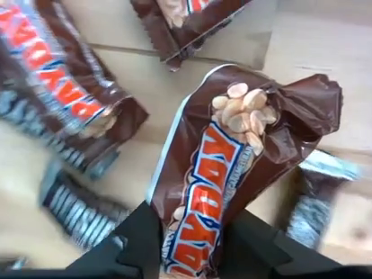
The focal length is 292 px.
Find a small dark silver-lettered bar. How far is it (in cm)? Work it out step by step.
Position in the image: (84, 213)
Edges: (62, 228), (88, 188)
Span in the image = √((88 − 62)² + (228 − 188)²) = 48 px
Actual span ≈ 2.6 cm
Depth = focal length × actual span ÷ span in the image = 292 × 2.6 ÷ 48 = 15.8 cm
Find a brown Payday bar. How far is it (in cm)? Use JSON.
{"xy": [224, 194], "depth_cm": 8.0}
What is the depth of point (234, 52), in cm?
13.5
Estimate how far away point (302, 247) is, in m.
0.067
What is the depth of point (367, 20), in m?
0.125
